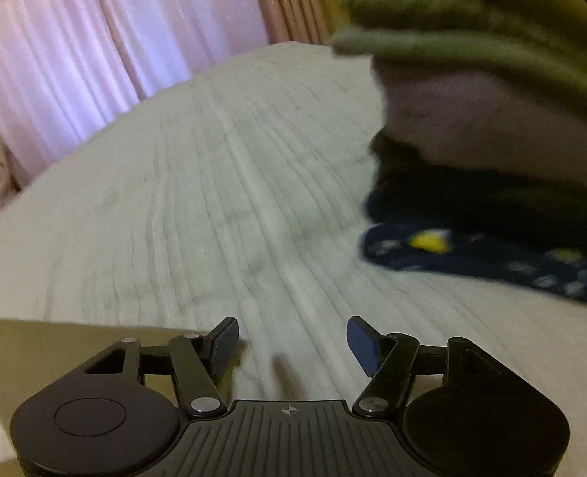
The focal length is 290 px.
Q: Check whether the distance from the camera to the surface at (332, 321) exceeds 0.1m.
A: yes
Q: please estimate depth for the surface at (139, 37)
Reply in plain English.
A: Around 1.060m.
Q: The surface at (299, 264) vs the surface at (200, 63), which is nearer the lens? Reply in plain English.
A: Looks like the surface at (299, 264).
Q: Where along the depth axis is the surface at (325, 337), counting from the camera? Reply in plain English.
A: The camera is 0.170m from the surface at (325, 337).
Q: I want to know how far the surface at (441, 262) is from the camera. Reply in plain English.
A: It's about 0.177m away.
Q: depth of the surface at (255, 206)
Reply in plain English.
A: Estimated at 0.273m.
